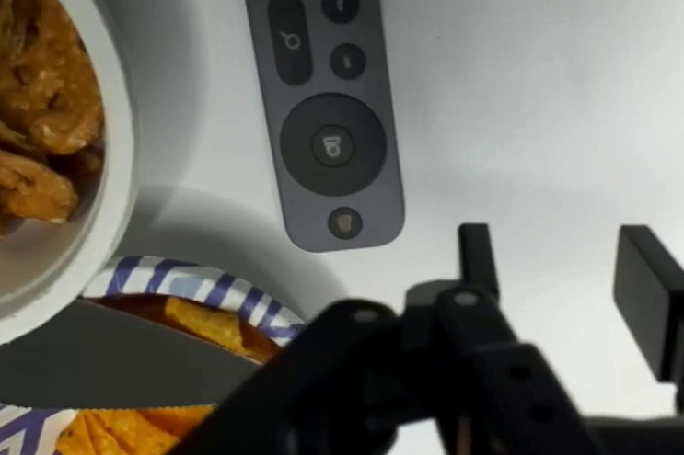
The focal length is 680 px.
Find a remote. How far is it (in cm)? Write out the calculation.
Position in the image: (317, 62)
Edges: (256, 60), (385, 43)
Span in pixels = sqrt((385 - 256)^2 + (60 - 43)^2) = 130 px
Physical span: about 4.7 cm
Depth = focal length * physical span / span in pixels = 680 * 4.7 / 130 = 24.6 cm
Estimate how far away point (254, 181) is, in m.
0.261
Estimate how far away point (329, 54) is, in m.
0.242
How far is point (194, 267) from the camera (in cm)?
23.7
